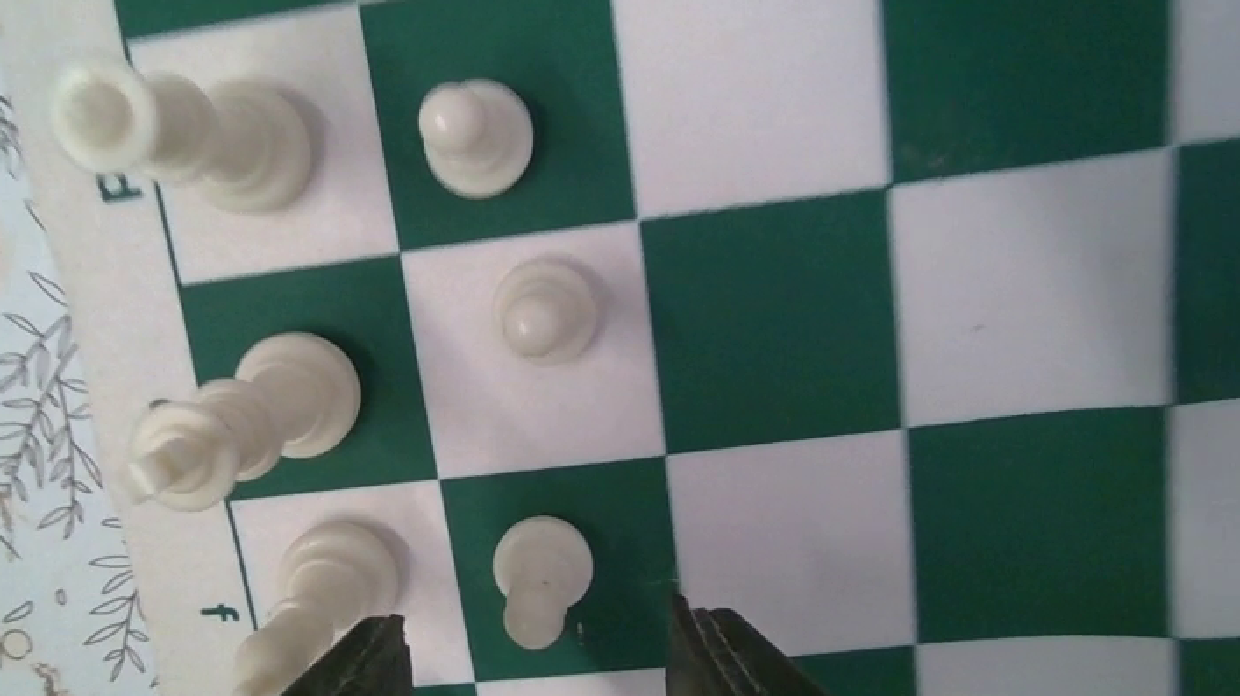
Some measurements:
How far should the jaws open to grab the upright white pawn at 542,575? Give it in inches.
0.6 in

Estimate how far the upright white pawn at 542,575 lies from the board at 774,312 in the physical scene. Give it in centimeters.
5.3 cm

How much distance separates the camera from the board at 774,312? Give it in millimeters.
115 mm

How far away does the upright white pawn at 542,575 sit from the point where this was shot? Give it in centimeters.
11.5 cm

